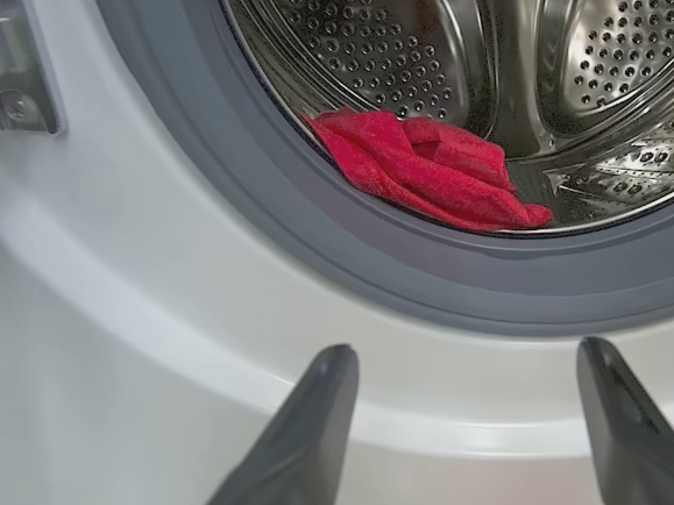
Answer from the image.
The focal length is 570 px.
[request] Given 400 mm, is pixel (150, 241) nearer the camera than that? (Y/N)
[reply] Y
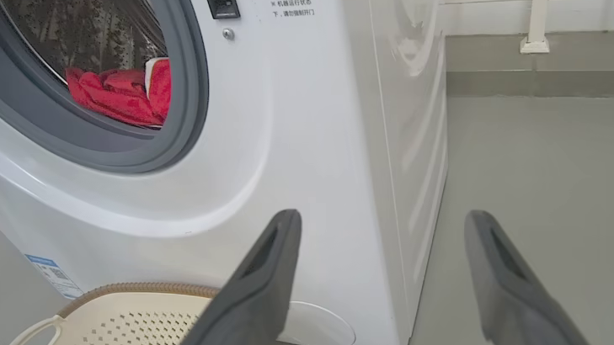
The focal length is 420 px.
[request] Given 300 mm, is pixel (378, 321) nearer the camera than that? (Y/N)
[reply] N
